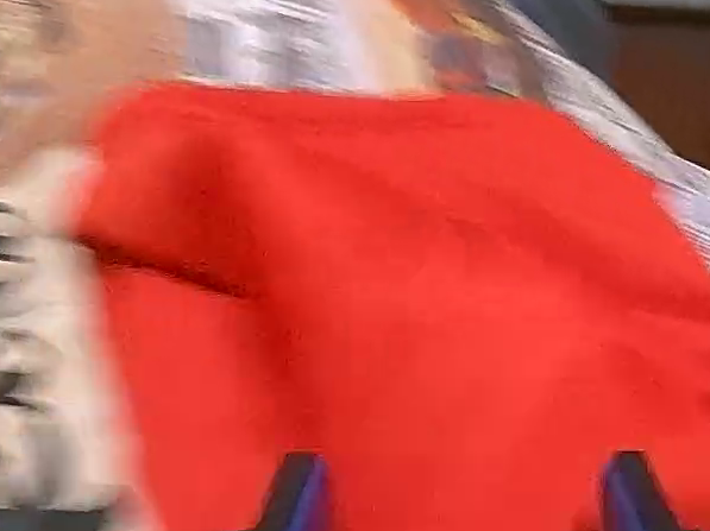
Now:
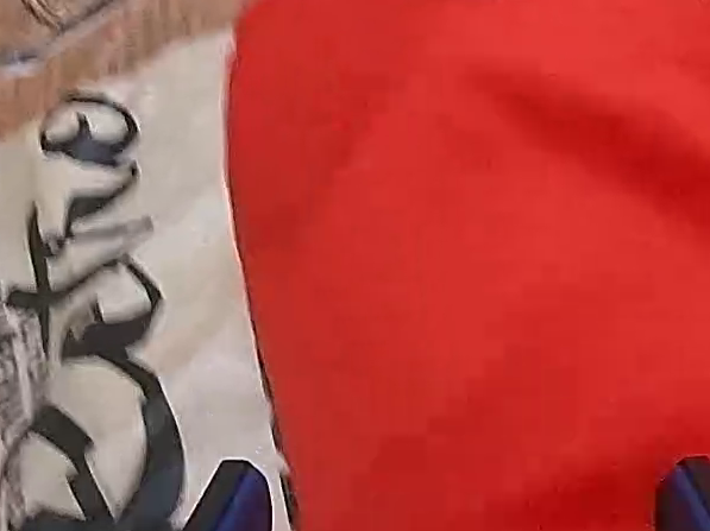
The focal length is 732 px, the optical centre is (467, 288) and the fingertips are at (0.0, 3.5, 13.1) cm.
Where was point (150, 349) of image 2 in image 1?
[53, 404]
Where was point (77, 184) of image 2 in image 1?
out of view
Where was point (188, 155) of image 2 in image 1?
[65, 245]
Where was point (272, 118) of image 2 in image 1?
[132, 210]
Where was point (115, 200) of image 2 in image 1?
[9, 284]
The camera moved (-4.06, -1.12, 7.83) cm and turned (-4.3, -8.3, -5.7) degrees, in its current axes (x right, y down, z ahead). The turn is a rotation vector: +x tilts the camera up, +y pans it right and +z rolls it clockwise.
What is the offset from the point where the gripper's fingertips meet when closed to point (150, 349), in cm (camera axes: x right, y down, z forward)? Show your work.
Match in image 1: (53, 404)
Lens distortion: too large to triangulate
Depth: about 19.6 cm
Right of the camera: about -9.1 cm
Down from the camera: about 1.8 cm
Offset = (right, down, depth) - fingertips = (-9.1, 1.8, 19.6) - (0.0, 3.5, 13.1) = (-9.1, -1.7, 6.5) cm
Would the fingertips close on that exact spot? no
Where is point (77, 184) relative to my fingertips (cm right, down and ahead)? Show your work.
Match in image 1: out of view, so can't triangulate
Depth: about 29.1 cm
Right of the camera: about -17.4 cm
Down from the camera: about -4.6 cm
Offset = (right, down, depth) - fingertips = (-17.4, -4.6, 29.1) - (0.0, 3.5, 13.1) = (-17.4, -8.1, 16.0) cm
Would the fingertips close on that exact spot? no
